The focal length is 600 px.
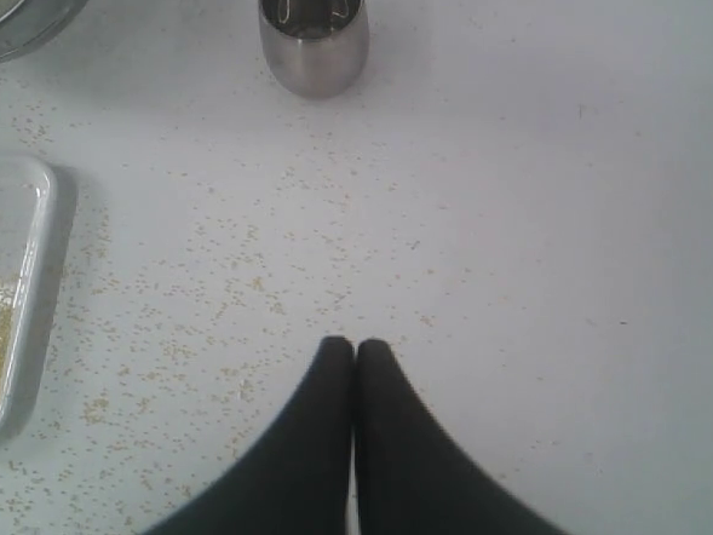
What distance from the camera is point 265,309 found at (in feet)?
1.326

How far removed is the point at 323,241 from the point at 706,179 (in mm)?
277

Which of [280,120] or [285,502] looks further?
[280,120]

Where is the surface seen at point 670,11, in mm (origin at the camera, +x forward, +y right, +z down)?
(475, 252, -206)

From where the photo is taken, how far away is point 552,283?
1.330 feet

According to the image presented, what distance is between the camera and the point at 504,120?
0.446 metres

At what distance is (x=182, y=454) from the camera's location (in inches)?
14.84

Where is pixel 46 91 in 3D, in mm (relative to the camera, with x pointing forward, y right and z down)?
(459, -238, -136)

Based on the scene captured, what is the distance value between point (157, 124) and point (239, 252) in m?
0.124

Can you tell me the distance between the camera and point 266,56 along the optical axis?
16.81 inches

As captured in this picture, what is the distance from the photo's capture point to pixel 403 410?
0.306ft

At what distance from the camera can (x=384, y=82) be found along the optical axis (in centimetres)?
45.9

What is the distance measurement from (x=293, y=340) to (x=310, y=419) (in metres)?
0.309

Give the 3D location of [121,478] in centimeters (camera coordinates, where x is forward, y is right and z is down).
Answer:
(37.3, -14.3, 12.8)

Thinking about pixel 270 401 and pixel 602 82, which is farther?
pixel 602 82

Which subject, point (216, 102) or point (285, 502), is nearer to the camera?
point (285, 502)

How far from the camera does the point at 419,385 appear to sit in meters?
0.386

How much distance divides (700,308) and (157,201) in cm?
37.9

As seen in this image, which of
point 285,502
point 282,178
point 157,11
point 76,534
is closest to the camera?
point 285,502

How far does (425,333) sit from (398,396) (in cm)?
30.2

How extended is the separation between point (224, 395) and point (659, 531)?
0.273 m

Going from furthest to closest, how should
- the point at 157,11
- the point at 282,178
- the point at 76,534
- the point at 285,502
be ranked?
the point at 157,11 > the point at 282,178 > the point at 76,534 > the point at 285,502

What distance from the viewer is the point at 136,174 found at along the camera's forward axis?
1.434 feet
